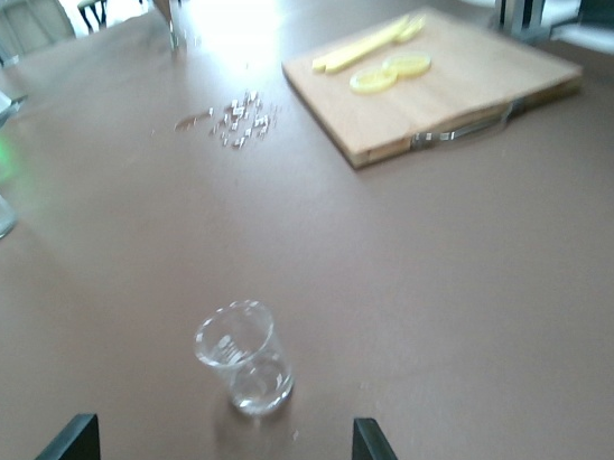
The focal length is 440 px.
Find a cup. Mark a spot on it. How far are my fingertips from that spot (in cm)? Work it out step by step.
Where the fingertips would meet: at (229, 426), depth ~ 16.4 cm
Cup: at (263, 375), depth ~ 27.5 cm
Forward = object depth - fingertip depth = 27.5 - 16.4 = 11.1 cm
Right of the fingertips ~ 1.4 cm
Down from the fingertips ~ 0.8 cm
Total distance = sqrt(forward**2 + right**2 + down**2) = sqrt(11.1**2 + 1.4**2 + 0.8**2) = 11.2 cm
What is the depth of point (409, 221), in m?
0.367
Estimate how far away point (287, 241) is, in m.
0.394
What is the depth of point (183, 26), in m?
1.163
